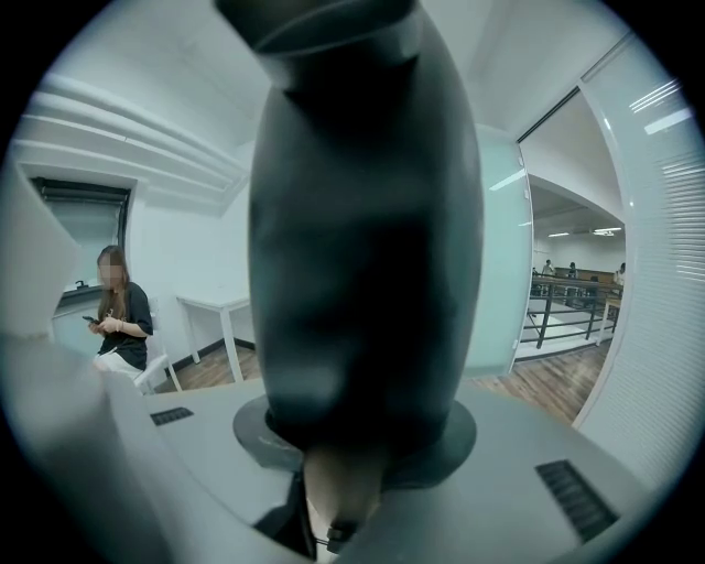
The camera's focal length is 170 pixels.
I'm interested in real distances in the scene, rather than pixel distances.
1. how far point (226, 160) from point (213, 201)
I'd say 62 cm.
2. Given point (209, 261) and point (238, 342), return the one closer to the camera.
Point (209, 261) is in front.
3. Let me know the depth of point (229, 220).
Close to 165 cm.
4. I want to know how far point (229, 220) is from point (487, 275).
Roughly 276 cm.
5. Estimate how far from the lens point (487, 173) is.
110 cm or so.
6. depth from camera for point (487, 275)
It's roughly 121 cm from the lens.
